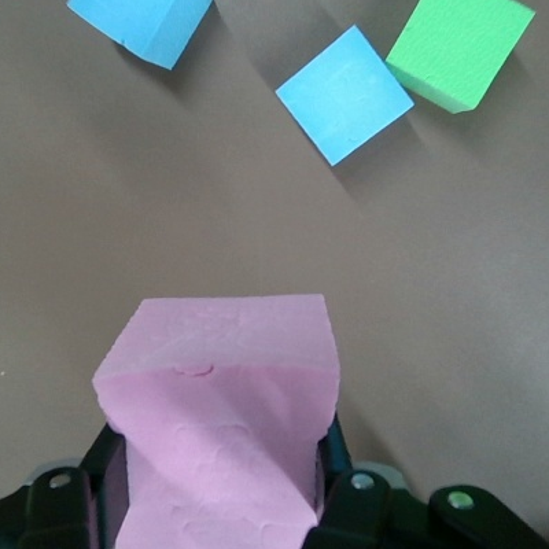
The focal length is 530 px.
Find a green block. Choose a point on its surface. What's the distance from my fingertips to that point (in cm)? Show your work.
Where the fingertips would meet: at (224, 453), depth ≈ 16.4 cm
Green block: at (459, 34), depth ≈ 30.2 cm
Forward = object depth - fingertip depth = 30.2 - 16.4 = 13.8 cm
Right of the fingertips ≈ 12.5 cm
Down from the fingertips ≈ -18.7 cm
Straight-line distance = √(forward² + right² + down²) = √(13.8² + 12.5² + (-18.7)²) = 26.4 cm
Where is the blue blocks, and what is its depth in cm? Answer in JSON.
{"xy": [137, 11], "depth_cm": 33.2}
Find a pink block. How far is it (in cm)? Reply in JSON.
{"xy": [218, 439], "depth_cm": 13.3}
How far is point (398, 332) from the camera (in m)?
0.41
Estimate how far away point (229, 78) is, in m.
0.39
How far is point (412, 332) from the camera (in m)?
0.41
